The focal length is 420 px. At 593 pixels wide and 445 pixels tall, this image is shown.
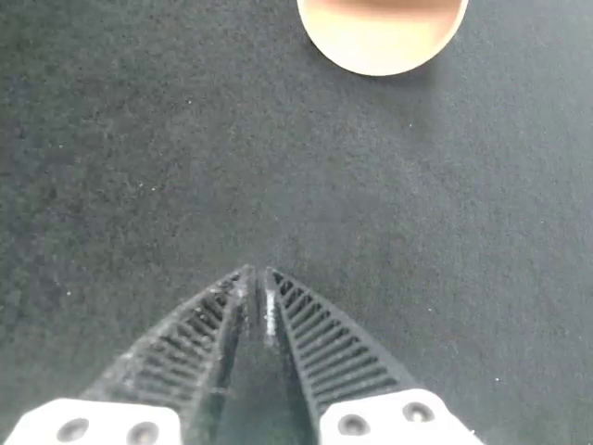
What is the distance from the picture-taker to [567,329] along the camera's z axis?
23.7 centimetres

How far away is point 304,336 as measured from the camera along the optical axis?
10.4 cm

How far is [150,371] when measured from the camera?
8.9cm

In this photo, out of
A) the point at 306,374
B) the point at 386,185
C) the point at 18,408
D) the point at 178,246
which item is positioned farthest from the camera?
the point at 386,185

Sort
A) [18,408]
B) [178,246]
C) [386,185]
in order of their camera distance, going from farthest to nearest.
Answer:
1. [386,185]
2. [178,246]
3. [18,408]

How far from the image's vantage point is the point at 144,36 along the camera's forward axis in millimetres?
183

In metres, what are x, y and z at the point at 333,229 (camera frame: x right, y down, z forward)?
(0.019, 0.005, 0.194)

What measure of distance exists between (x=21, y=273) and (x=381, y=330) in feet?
0.468

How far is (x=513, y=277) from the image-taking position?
0.757 ft

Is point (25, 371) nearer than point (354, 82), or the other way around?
point (25, 371)

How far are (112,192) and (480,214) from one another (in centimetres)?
18.8

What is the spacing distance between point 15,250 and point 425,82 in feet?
0.721

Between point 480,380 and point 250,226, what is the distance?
134 millimetres

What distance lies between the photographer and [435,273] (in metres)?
0.210

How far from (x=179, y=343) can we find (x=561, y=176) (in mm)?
272

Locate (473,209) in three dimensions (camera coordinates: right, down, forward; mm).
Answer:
(100, -4, 233)

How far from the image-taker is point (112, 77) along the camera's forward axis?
173mm

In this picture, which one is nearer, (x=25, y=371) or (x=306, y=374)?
(x=306, y=374)

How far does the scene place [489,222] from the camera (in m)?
0.235

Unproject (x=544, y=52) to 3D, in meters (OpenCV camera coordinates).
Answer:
(0.183, -0.120, 0.305)

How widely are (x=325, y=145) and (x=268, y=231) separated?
55mm

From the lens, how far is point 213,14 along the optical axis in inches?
7.92
